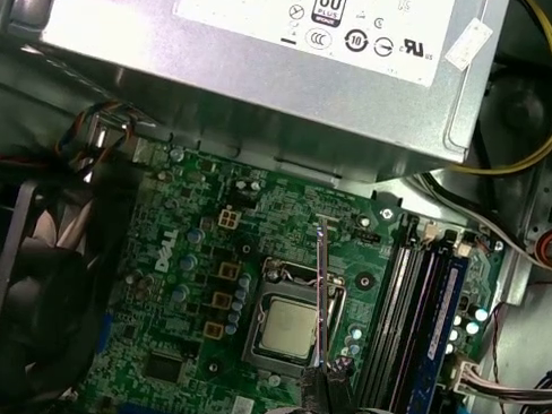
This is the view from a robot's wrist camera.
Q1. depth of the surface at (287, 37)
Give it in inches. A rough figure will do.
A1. about 5 inches

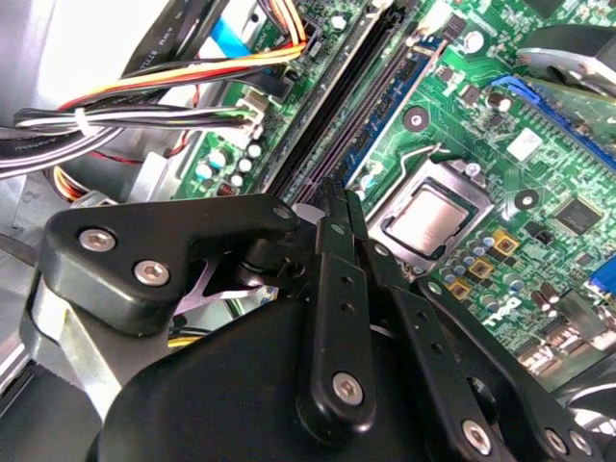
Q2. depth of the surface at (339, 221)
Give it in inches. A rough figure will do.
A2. about 5 inches

